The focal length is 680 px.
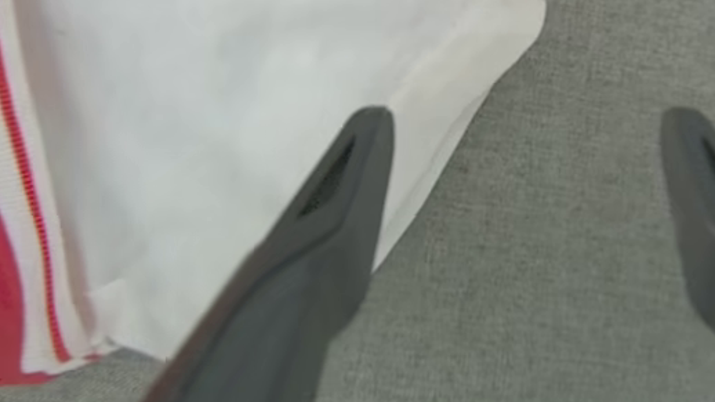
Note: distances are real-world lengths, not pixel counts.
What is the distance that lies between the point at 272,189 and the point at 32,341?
0.057 m

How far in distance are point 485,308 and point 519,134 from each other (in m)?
0.047

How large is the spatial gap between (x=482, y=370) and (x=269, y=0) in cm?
10.8

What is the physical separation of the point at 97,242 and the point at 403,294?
0.233ft

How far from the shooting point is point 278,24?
159 millimetres

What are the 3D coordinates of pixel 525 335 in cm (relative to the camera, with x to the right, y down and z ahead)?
(4.4, 3.6, 18.1)

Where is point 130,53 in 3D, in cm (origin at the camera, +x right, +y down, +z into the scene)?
(-4.9, -3.3, 15.9)

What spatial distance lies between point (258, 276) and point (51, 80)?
98 millimetres

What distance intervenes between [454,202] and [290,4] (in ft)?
0.212

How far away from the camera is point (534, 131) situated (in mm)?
175

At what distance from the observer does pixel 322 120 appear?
0.533 ft

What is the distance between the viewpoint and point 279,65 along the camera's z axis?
0.161m

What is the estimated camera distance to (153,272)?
16.8 cm

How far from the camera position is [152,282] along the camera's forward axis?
168mm

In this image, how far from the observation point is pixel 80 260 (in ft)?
0.543

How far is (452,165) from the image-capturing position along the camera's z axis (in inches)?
6.95

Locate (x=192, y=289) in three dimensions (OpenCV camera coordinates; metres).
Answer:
(-0.036, 0.019, 0.169)

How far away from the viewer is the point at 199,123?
6.43 inches
